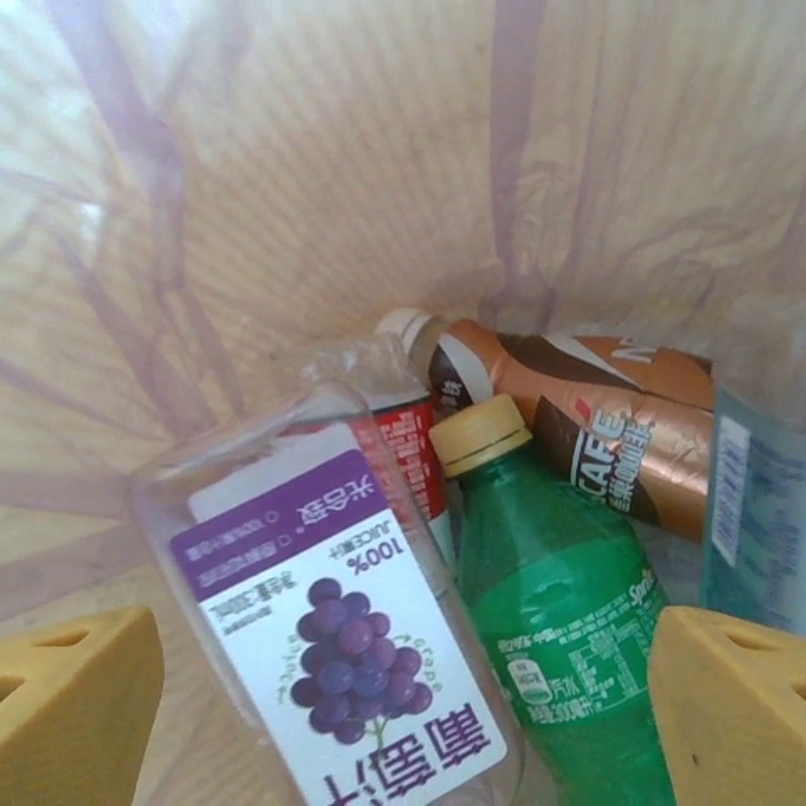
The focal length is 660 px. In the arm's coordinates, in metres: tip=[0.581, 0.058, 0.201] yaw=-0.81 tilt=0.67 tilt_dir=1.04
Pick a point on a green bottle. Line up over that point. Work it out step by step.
Green bottle: pixel (563, 595)
Spot straight below the gripper: (486, 574)
Offset right in the image ≈ 0.022 m
Offset up in the image ≈ -0.004 m
Image right, in the arm's axes = (cos(yaw), sin(yaw)) = (cos(-0.81), sin(-0.81)) = (0.689, -0.724)
Image up, in the arm's axes = (-sin(yaw), cos(yaw)) = (0.724, 0.689)
Move = offset right * image right + offset up * image up = 0.022 * (0.689, -0.724) + (-0.004) * (0.724, 0.689) = (0.012, -0.019) m
New position = tip + move = (0.581, 0.058) + (0.012, -0.019) = (0.593, 0.039) m
Length of the move = sqrt(0.012^2 + (-0.019)^2) = 0.022 m
Lined up already (within 0.02 m)? 0.022 >= 0.02, so no
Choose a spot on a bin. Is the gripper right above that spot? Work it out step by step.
Bin: pixel (133, 197)
Spot straight below the gripper: (486, 574)
Offset right in the image ≈ -0.069 m
Offset up in the image ≈ 0.087 m
Image right, in the arm's axes = (cos(yaw), sin(yaw)) = (cos(-0.81), sin(-0.81)) = (0.689, -0.724)
Image up, in the arm's axes = (-sin(yaw), cos(yaw)) = (0.724, 0.689)
Move = offset right * image right + offset up * image up = -0.069 * (0.689, -0.724) + 0.087 * (0.724, 0.689) = (0.015, 0.110) m
New position = tip + move = (0.581, 0.058) + (0.015, 0.110) = (0.596, 0.168) m
Length of the move = sqrt(0.015^2 + 0.110^2) = 0.111 m
Lined up (within 0.02 m)? 0.111 >= 0.02, so no
